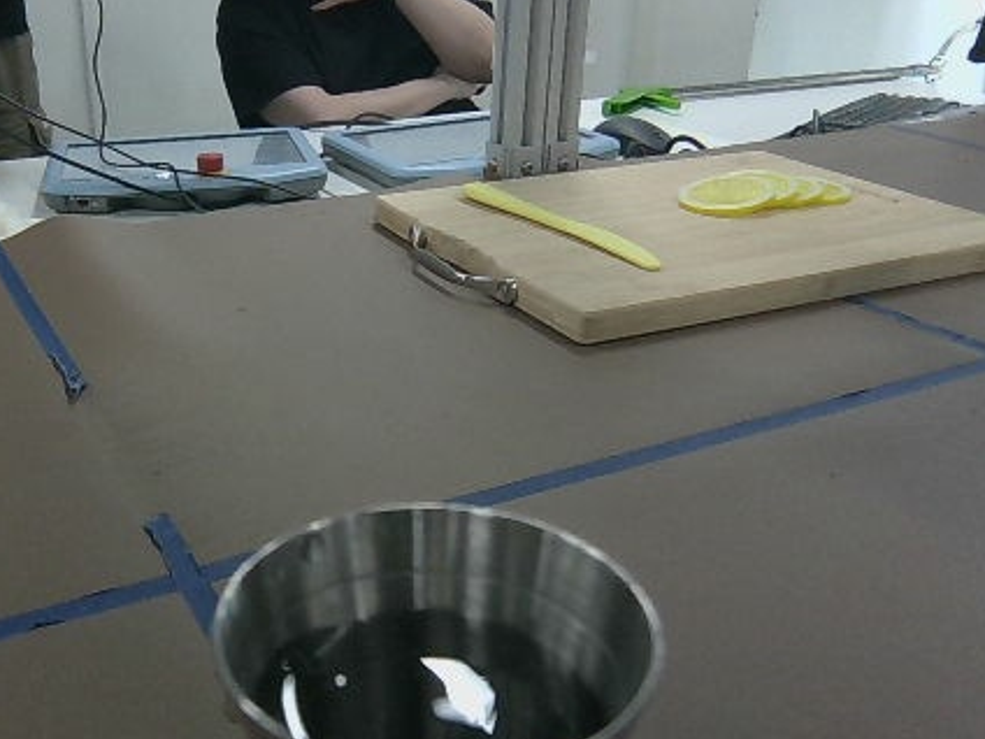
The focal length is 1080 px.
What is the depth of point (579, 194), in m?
0.71
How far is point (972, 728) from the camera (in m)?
0.29
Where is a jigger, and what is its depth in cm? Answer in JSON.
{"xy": [440, 670], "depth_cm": 21.5}
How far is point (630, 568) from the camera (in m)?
0.36
